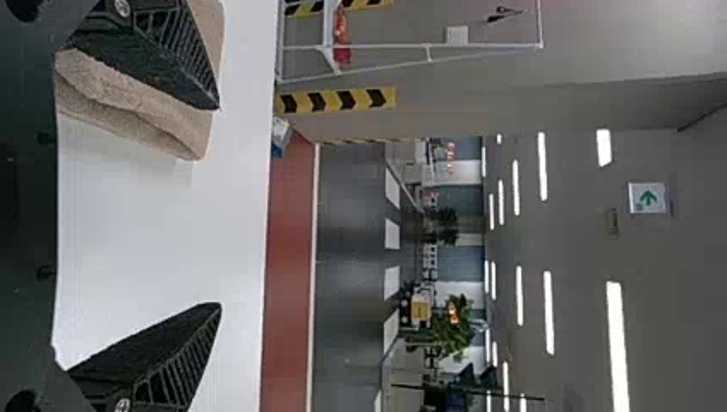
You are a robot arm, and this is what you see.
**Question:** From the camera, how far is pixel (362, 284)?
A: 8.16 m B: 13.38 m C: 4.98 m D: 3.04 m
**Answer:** C

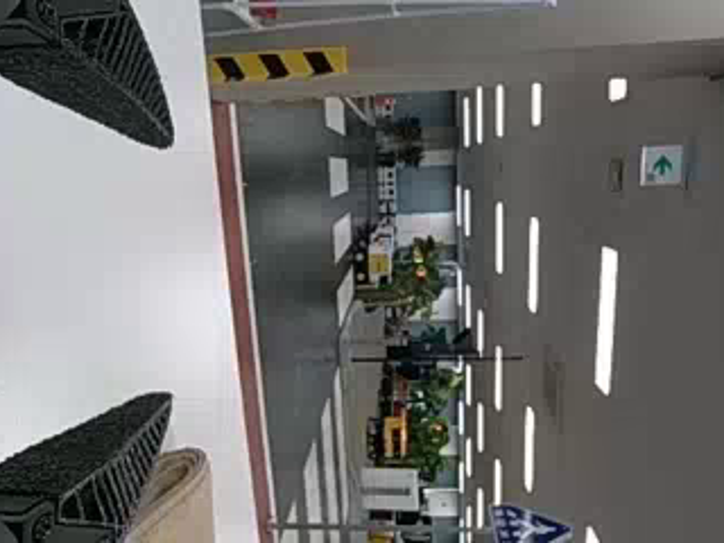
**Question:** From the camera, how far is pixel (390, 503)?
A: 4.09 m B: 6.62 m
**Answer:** B

